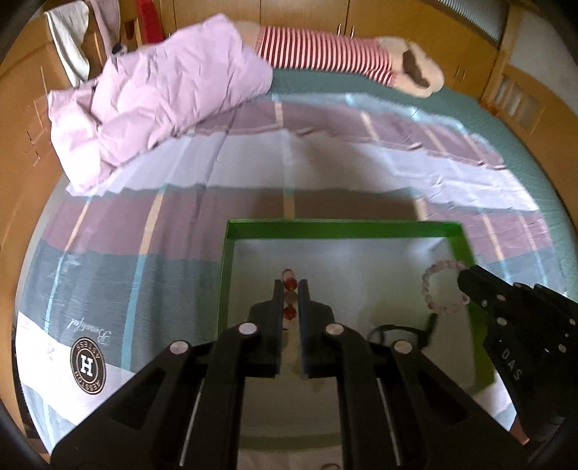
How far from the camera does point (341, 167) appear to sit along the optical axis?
352mm

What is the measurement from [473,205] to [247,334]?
47.4cm

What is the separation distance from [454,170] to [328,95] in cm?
36.9

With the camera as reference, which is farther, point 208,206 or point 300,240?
point 208,206

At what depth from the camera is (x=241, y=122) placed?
421 millimetres

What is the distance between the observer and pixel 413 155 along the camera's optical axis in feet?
1.295

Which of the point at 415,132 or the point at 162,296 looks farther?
the point at 415,132

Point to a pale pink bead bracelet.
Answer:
[445, 289]

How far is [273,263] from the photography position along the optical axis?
252 millimetres

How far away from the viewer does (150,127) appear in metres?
0.326

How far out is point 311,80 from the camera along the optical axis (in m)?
0.585

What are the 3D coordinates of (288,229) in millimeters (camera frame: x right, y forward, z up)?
(0, 215, 0)

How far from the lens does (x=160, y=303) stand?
220mm

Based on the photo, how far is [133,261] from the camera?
9.60 inches

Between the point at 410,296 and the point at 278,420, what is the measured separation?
0.208 metres

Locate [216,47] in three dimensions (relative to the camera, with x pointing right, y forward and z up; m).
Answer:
(-0.170, 0.365, 0.422)

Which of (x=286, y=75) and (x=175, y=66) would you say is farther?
(x=286, y=75)

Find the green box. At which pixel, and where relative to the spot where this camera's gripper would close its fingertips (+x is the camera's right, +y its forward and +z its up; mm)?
(340, 230), offset (51, 88, 34)

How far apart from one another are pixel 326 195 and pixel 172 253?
0.228 metres
